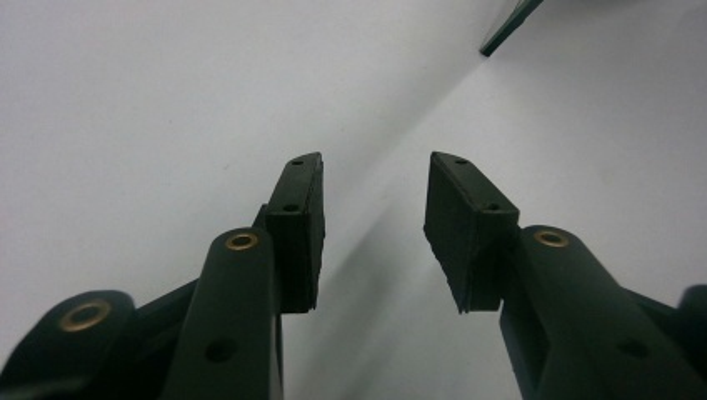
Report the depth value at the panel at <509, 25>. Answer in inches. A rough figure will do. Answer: Around 7 in.
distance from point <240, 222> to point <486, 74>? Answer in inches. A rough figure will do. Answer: Around 5 in.
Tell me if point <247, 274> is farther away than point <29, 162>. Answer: No.
